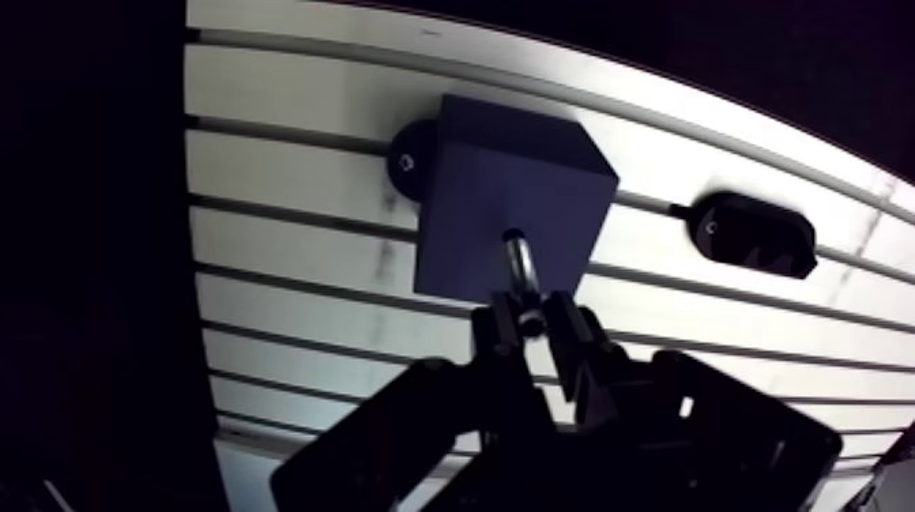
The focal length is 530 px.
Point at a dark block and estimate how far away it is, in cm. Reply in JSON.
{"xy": [526, 179], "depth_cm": 20.6}
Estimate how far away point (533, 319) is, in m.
0.171
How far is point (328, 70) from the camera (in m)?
0.250
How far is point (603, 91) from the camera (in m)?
0.253
